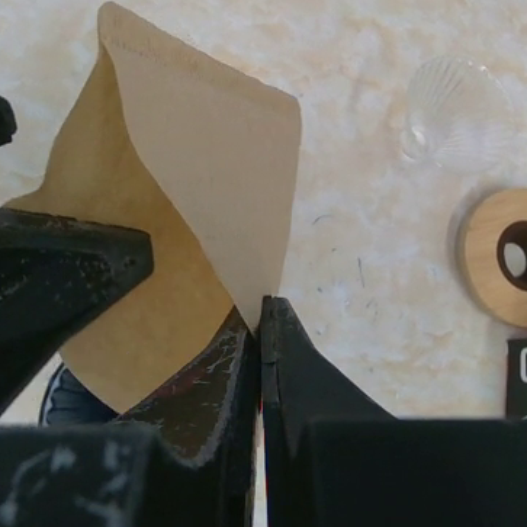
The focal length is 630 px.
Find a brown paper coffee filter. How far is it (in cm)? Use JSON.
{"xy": [179, 135], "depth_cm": 13.6}
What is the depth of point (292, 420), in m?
0.076
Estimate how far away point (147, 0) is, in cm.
52.5
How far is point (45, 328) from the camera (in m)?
0.129
